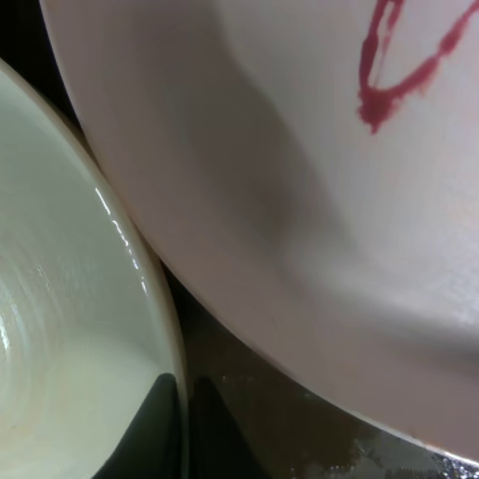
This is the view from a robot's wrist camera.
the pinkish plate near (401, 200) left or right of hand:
Right
